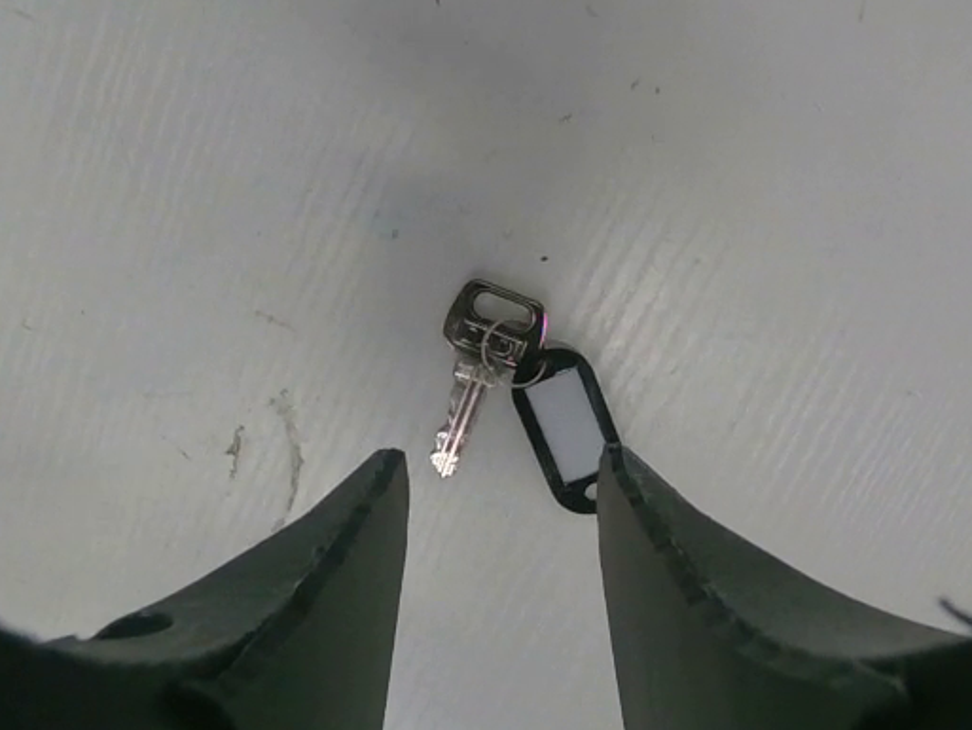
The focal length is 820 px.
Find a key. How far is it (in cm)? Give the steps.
Position in the image: (497, 344)
Edges: (430, 458), (513, 292)
Size in the image = √((513 − 430)² + (458 − 292)²) = 186 px
Real size ≈ 4.9 cm
Distance from the camera = focal length × real size ÷ size in the image = 820 × 4.9 ÷ 186 = 21.6 cm
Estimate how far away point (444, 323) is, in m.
0.207
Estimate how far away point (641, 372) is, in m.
0.214
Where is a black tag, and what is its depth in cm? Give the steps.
Position in the image: (558, 397)
Edges: (533, 445), (609, 415)
Size in the image = √((609 − 533)² + (445 − 415)²) = 82 px
Real size ≈ 2.1 cm
Distance from the camera = focal length × real size ÷ size in the image = 820 × 2.1 ÷ 82 = 21.0 cm
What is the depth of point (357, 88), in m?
0.192
